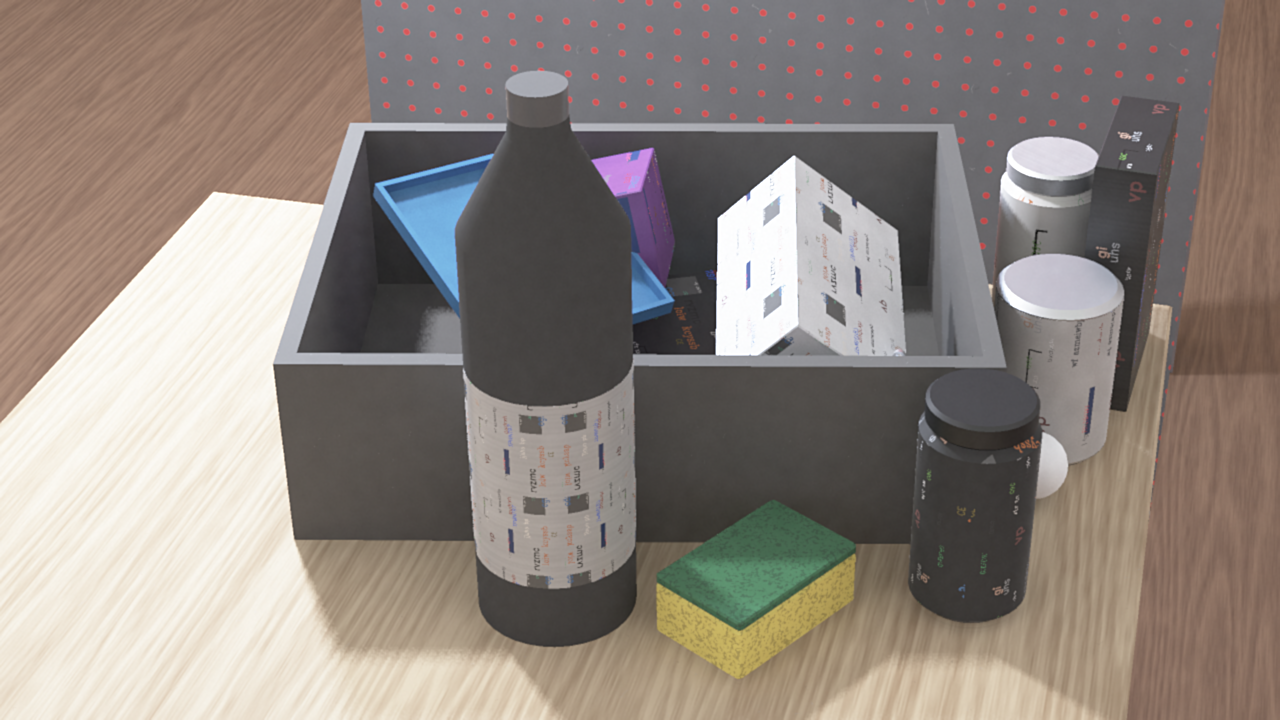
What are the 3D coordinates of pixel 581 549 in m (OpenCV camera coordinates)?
(-0.031, 0.099, 1.128)

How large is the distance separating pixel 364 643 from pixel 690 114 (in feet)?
2.640

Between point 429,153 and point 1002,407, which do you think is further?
point 429,153

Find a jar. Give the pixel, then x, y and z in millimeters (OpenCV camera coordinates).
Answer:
(975,495), at (174, 70, 1120)

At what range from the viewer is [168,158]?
3.326 meters

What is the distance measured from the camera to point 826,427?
3.911 feet

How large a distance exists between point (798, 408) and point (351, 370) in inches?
9.69

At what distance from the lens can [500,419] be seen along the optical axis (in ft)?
3.572

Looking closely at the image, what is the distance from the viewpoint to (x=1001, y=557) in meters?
1.144

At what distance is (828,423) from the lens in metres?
1.191

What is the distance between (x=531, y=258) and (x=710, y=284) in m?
0.380

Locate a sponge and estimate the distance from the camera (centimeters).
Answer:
(755, 588), 113.7 centimeters

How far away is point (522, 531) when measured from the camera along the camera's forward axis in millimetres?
1121

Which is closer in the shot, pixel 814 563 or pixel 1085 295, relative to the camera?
pixel 814 563

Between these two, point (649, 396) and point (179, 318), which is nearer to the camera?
point (649, 396)

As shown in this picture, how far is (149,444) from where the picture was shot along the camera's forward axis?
132.8 centimetres

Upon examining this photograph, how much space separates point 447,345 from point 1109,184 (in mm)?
439

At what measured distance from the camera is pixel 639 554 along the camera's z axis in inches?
48.35

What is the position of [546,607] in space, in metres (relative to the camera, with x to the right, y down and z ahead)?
(-0.050, 0.132, 1.145)
